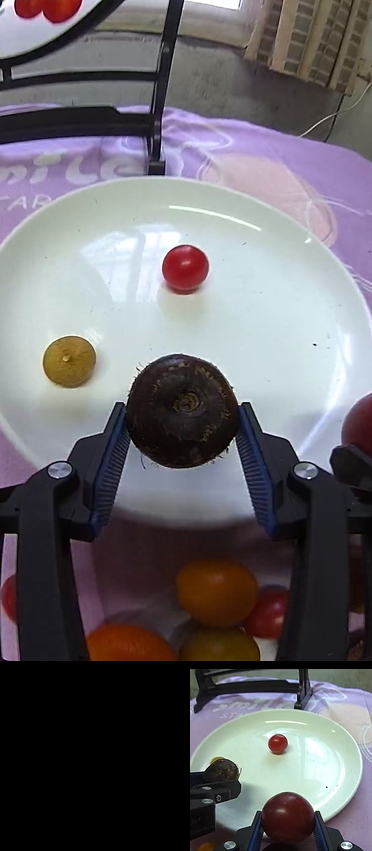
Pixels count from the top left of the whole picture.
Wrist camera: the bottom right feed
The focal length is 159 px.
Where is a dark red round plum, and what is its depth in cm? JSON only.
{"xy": [288, 817], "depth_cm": 9.7}
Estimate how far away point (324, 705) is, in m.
0.362
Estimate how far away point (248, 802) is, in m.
0.197
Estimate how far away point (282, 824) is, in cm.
9.6
